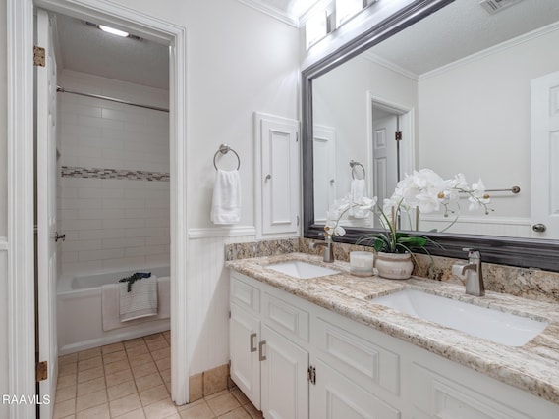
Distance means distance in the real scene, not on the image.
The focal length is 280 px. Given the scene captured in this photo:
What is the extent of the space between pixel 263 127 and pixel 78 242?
2.29 m

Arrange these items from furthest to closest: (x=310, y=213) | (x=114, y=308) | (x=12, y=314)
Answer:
1. (x=114, y=308)
2. (x=310, y=213)
3. (x=12, y=314)

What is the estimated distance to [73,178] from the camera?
2764 millimetres

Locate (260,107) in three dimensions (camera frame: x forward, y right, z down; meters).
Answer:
(1.89, -0.13, -0.68)

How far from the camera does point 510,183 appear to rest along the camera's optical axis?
1109 millimetres

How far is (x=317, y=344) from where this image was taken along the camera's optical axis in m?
1.06

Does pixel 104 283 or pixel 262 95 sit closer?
pixel 262 95

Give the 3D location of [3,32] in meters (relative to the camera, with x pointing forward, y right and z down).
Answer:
(1.22, -1.21, -0.77)

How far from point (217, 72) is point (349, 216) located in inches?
46.7

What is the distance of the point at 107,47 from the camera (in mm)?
2331

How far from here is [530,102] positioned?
1053 millimetres

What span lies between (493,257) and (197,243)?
4.65ft

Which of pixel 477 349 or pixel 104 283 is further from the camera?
pixel 104 283

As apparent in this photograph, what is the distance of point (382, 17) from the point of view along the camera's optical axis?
149 centimetres

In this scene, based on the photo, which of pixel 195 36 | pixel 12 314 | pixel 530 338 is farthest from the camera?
pixel 195 36

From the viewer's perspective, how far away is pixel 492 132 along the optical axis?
1.16m

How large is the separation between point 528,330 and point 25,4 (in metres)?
2.29

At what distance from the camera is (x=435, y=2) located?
1.26m

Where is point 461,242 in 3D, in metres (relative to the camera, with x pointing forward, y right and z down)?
(1.20, 0.77, 0.14)

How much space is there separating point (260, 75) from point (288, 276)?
1.34 metres

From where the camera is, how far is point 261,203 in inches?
73.4

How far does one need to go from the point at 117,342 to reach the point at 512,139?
2.96 metres

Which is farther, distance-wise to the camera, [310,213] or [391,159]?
[310,213]
